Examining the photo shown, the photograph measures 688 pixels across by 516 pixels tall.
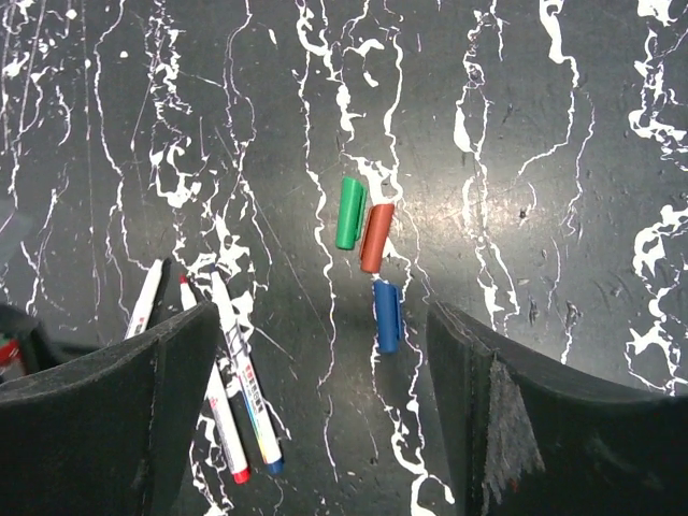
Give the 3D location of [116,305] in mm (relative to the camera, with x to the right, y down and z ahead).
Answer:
(-152, 29, 279)

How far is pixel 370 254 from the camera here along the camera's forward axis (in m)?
0.248

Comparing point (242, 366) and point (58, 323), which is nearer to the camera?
point (242, 366)

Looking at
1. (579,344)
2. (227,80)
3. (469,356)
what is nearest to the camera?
(469,356)

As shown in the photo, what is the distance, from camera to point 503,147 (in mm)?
248

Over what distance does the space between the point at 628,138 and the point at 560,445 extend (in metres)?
0.240

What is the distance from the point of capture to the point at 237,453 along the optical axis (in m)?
0.260

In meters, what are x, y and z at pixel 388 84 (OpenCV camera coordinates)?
(0.027, -0.108, 0.256)

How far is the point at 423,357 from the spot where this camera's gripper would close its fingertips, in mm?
125

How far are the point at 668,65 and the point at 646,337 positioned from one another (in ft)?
0.505

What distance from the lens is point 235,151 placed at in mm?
268

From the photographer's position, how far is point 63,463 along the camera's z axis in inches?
2.50

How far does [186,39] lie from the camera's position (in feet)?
0.894

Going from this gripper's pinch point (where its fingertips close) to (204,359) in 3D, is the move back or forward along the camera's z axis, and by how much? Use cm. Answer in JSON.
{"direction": "back", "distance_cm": 1.8}

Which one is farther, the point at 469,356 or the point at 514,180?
the point at 514,180

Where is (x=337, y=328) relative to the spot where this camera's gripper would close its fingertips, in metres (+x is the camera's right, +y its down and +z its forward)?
(0.003, 0.024, 0.111)

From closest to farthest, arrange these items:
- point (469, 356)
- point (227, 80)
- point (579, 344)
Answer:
point (469, 356) < point (579, 344) < point (227, 80)

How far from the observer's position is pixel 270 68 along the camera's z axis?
0.266 m

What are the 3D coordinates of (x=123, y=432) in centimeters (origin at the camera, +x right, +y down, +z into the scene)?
(-4.3, 3.3, 8.1)

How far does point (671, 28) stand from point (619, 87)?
1.62 inches

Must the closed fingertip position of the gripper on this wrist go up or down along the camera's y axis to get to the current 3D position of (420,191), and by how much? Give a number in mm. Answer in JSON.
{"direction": "up", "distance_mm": 59}

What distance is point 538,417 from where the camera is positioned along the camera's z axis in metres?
0.069

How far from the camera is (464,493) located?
0.107m

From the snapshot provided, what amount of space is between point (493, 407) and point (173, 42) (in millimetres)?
292

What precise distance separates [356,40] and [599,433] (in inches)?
10.25

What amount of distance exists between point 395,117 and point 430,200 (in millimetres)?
55

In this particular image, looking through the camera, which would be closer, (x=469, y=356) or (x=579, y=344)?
(x=469, y=356)
